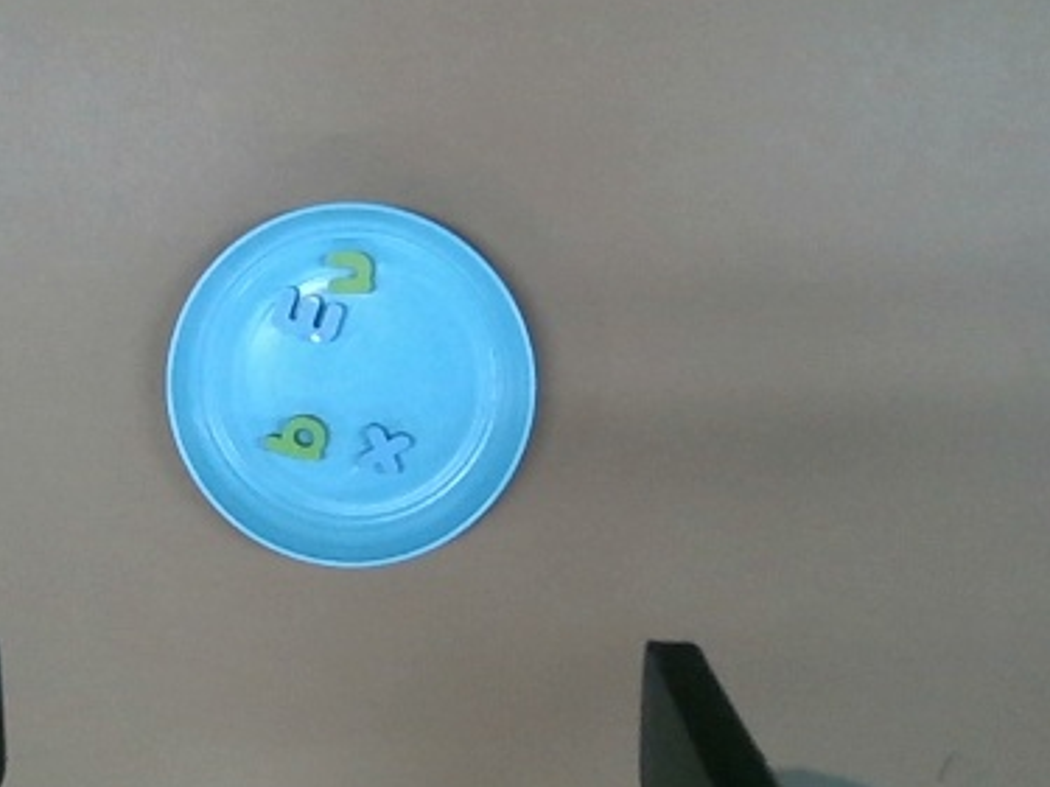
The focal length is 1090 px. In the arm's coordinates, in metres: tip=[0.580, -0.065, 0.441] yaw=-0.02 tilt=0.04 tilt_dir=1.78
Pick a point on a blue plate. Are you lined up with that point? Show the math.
Blue plate: at (354, 371)
Where the gripper would land: (379, 360)
Error right in the image ≈ -0.015 m
Error up in the image ≈ -0.005 m
Image right, in the arm's axes = (cos(yaw), sin(yaw)) = (cos(-0.02), sin(-0.02)) = (1.000, -0.020)
Image up, in the arm's axes = (-sin(yaw), cos(yaw)) = (0.020, 1.000)
Move = error right × image right + error up × image up = -0.015 × (1.000, -0.020) + (-0.005) × (0.020, 1.000) = (-0.015, -0.005) m
New position = tip + move = (0.580, -0.065) + (-0.015, -0.005) = (0.565, -0.070) m
Length of the move = √((-0.015)² + (-0.005)²) = 0.016 m
Lined up (within 0.02 m)? 0.016 < 0.02, so yes
